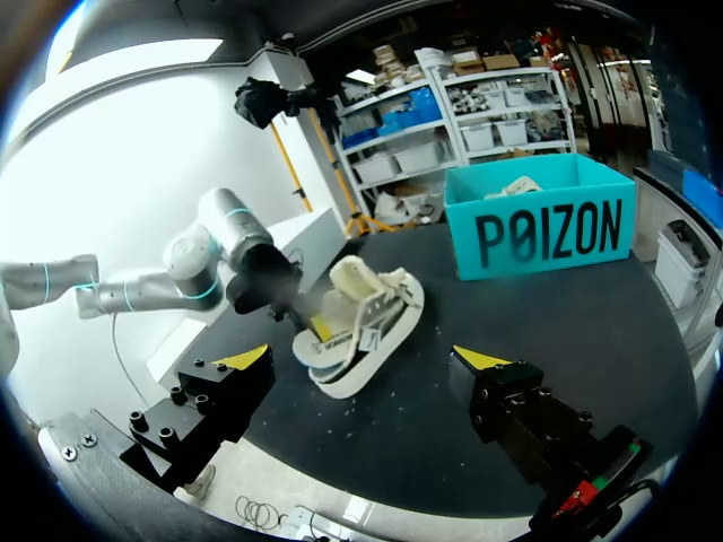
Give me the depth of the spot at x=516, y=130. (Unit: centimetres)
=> About 154.8 cm.
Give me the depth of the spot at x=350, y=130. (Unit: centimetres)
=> About 245.2 cm.
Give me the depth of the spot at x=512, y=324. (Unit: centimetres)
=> About 30.4 cm.
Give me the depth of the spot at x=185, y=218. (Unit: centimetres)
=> About 132.9 cm.
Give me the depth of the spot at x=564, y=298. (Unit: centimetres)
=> About 28.6 cm.
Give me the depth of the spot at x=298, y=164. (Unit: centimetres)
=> About 234.1 cm.
